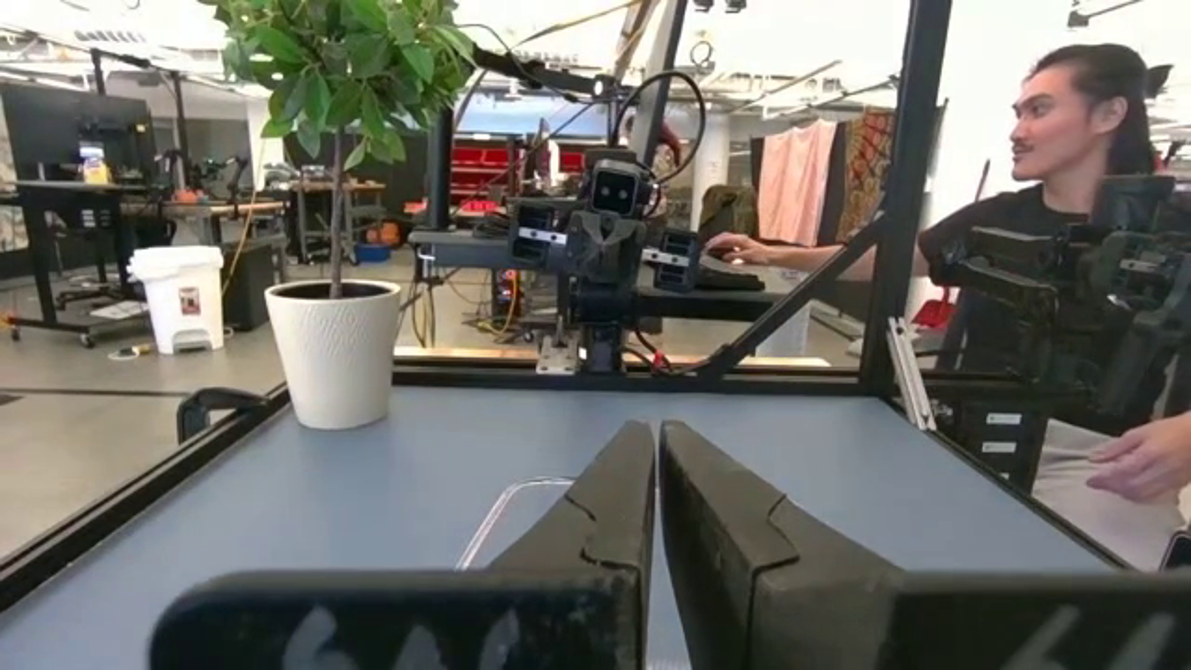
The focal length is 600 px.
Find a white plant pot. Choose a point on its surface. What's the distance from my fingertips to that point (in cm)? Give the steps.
Where the fingertips would meet: at (656, 445), depth ≈ 11.0 cm
White plant pot: at (332, 334), depth ≈ 57.8 cm
Forward = object depth − fingertip depth = 57.8 − 11.0 = 46.8 cm
Right of the fingertips ≈ -26.9 cm
Down from the fingertips ≈ -2.5 cm
Total distance = √(forward² + right² + down²) = √(46.8² + (-26.9)² + (-2.5)²) = 54.0 cm
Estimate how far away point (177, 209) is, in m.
3.802
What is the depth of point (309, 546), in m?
0.425
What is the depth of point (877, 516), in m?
0.496
